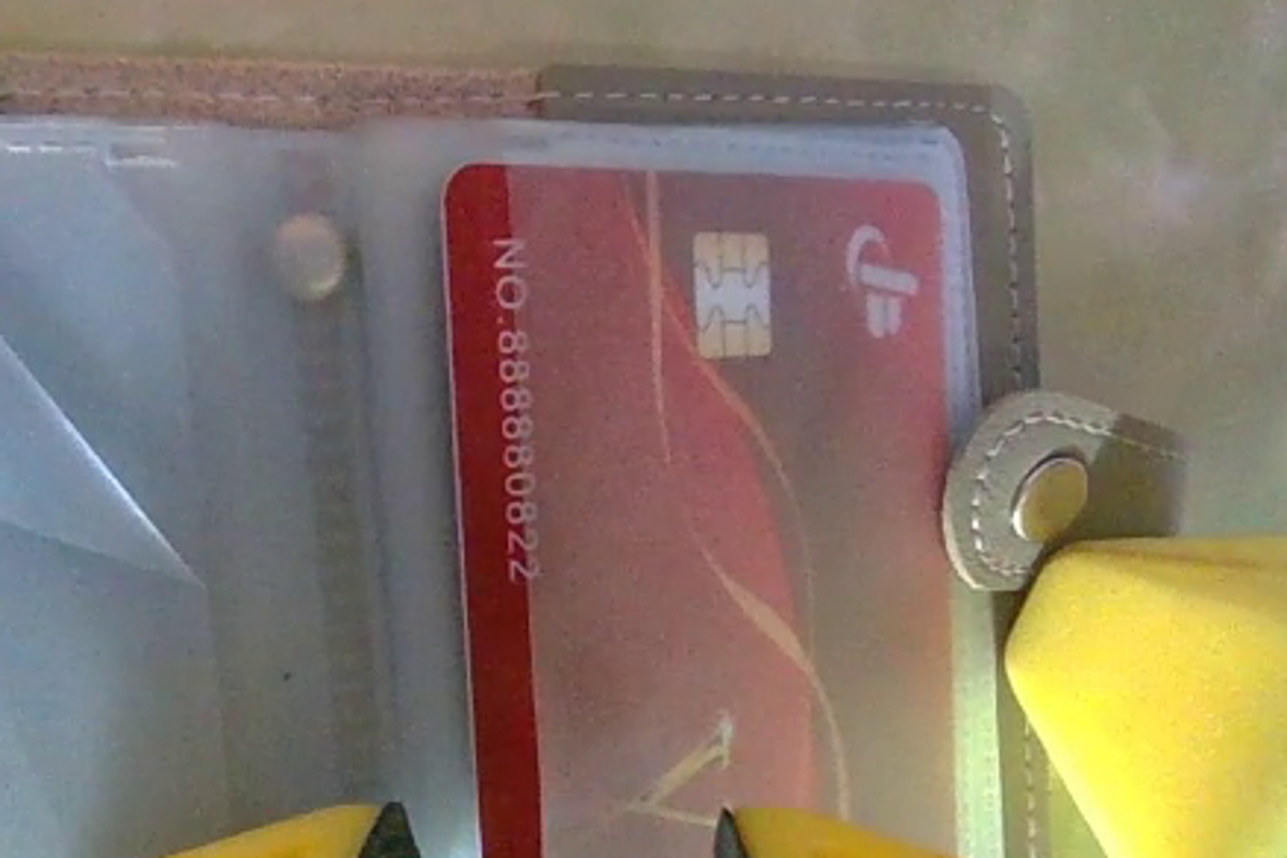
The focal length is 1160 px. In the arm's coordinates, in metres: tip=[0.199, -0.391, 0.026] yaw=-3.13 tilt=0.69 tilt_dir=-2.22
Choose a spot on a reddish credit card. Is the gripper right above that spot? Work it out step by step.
Reddish credit card: at (706, 389)
Going straight down, the gripper lands at: (537, 778)
Gap right in the image ≈ 0.016 m
Gap up in the image ≈ 0.034 m
Image right, in the arm's axes = (cos(yaw), sin(yaw)) = (cos(-3.13), sin(-3.13)) = (-1.000, -0.012)
Image up, in the arm's axes = (-sin(yaw), cos(yaw)) = (0.012, -1.000)
Move = gap right × image right + gap up × image up = 0.016 × (-1.000, -0.012) + 0.034 × (0.012, -1.000) = (-0.016, -0.034) m
Target = tip + move = (0.199, -0.391) + (-0.016, -0.034) = (0.183, -0.425) m
Distance to move = √((-0.016)² + (-0.034)²) = 0.038 m
Lined up (within 0.02 m)? 0.038 ≥ 0.02, so no
